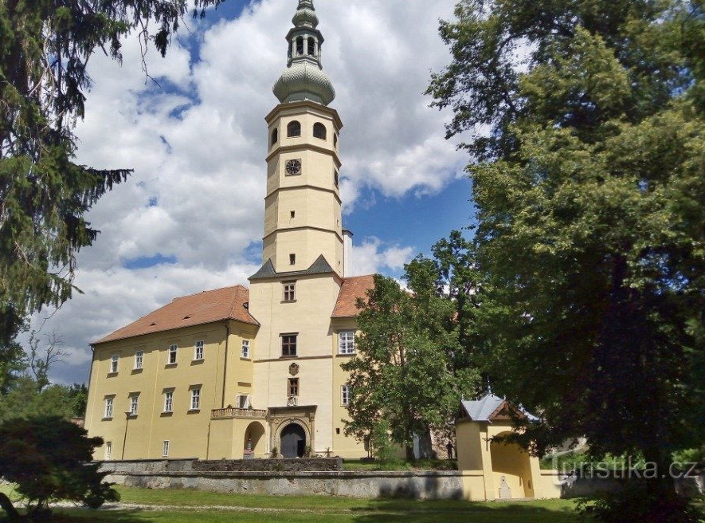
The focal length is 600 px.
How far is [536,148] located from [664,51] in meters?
3.09

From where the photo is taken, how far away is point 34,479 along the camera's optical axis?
39.8ft

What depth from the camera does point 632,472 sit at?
1214cm

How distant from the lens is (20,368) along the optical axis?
118ft

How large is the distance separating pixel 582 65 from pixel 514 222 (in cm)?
360

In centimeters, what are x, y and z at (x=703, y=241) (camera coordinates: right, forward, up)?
(553, 926, 31)

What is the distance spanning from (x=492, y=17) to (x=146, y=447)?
3404cm

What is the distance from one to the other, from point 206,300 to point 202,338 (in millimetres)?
4960

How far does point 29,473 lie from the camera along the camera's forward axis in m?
12.2

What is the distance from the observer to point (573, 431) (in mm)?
11349

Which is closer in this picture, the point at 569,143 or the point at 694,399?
the point at 694,399

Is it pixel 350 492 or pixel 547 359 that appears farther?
pixel 350 492

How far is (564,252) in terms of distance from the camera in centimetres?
1065

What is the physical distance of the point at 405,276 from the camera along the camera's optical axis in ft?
94.9

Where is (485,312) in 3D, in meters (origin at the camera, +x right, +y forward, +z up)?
(6.36, 28.41, -2.45)

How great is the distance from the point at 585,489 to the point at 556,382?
11896 millimetres

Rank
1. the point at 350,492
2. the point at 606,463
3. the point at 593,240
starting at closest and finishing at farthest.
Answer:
the point at 593,240
the point at 606,463
the point at 350,492

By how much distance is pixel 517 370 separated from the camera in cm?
1282

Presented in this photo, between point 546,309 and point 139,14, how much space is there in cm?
990

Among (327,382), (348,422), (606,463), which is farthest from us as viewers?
(327,382)

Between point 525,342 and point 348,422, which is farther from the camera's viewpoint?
point 348,422

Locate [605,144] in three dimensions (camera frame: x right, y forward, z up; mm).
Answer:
(4887, 11387, 2258)

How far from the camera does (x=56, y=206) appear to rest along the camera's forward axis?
33.4 ft
